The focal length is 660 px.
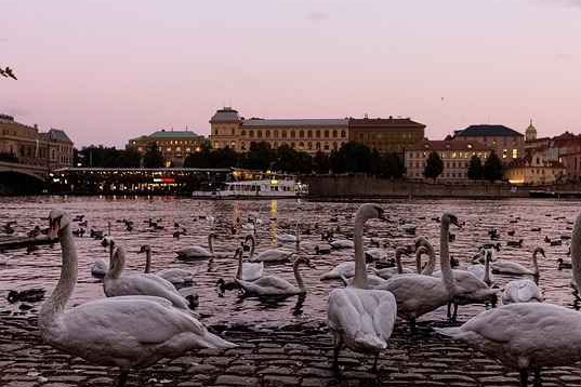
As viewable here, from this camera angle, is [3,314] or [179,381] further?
[3,314]

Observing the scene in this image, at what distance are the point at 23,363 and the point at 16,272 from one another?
9588 mm

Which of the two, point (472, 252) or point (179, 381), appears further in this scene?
point (472, 252)

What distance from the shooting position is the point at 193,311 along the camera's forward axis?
976 cm

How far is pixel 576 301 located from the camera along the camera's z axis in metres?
11.9

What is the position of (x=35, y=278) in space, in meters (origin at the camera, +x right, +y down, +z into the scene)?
(-5.60, 1.87, 14.63)

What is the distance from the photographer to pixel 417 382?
6.07m

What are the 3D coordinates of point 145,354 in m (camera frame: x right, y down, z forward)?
(-1.18, 1.31, 5.39)

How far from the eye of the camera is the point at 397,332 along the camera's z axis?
28.3ft

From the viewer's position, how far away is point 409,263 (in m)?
18.9

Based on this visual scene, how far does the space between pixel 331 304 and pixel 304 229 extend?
26.2m

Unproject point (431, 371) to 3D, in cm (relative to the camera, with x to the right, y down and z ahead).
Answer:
(139, 176, 647)

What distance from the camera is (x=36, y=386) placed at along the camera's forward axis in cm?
587

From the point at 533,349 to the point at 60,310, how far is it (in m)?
3.87

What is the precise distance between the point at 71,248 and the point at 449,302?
4986mm

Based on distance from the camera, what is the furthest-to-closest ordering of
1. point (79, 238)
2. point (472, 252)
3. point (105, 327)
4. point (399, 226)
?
point (399, 226)
point (79, 238)
point (472, 252)
point (105, 327)

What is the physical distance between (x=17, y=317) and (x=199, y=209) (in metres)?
53.2

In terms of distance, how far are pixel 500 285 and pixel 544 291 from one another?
92 cm

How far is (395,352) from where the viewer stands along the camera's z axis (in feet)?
24.1

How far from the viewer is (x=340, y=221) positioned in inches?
1624

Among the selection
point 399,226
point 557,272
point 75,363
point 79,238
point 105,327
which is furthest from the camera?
point 399,226

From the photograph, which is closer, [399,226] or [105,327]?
[105,327]

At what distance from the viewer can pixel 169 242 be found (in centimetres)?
2543
